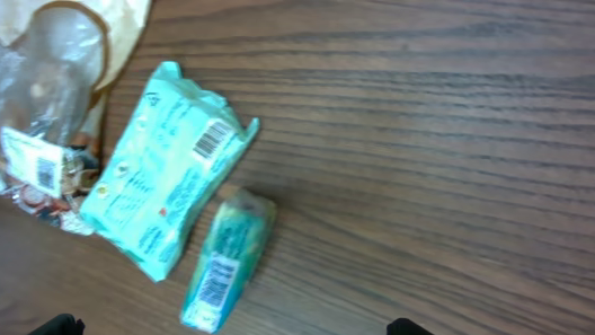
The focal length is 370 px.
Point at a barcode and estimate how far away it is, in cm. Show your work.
Location: (220, 130)
Edge pixels: (198, 158), (225, 123)
Size in the image = sqrt((225 - 198)^2 + (158 - 123)^2) = 44 px
Actual size ≈ 2.6 cm
Distance = focal length * actual size / size in the image = 370 * 2.6 / 44 = 21.9 cm
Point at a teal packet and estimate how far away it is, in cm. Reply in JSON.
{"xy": [183, 144], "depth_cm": 22.4}
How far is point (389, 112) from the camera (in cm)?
20.4
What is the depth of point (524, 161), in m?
0.185
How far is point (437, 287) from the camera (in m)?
0.208
